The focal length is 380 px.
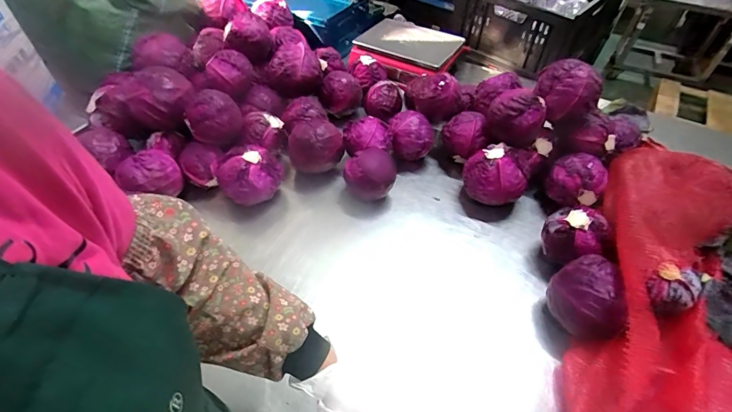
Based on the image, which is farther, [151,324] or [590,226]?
[590,226]

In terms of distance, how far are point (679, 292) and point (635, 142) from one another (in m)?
0.405

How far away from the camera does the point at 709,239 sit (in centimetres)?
73.6

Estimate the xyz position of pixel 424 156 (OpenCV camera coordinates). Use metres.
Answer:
(0.151, -0.126, 0.974)

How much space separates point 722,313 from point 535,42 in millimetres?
934

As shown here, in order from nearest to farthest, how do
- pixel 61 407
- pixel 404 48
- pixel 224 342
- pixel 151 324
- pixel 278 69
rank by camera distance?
pixel 61 407 → pixel 151 324 → pixel 224 342 → pixel 278 69 → pixel 404 48

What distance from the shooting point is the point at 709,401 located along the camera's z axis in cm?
56.3

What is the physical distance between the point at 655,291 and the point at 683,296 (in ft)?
0.126

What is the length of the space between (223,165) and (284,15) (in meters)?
0.595

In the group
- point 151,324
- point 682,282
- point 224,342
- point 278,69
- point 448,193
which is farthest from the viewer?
point 278,69

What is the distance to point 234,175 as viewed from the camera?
778mm

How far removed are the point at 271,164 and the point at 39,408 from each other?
662 mm

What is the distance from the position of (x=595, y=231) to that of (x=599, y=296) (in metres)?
0.147

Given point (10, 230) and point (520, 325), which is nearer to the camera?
point (10, 230)

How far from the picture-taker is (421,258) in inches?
31.03

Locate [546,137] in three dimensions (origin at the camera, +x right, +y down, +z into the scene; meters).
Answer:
(0.409, -0.156, 0.859)

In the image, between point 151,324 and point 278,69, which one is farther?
point 278,69

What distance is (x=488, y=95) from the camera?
903 mm

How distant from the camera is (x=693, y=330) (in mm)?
565

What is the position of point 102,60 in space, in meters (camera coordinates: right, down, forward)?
(-0.704, -0.388, 1.020)

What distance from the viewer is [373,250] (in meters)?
0.796

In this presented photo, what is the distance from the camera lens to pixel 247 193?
782 millimetres

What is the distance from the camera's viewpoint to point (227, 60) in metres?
0.926
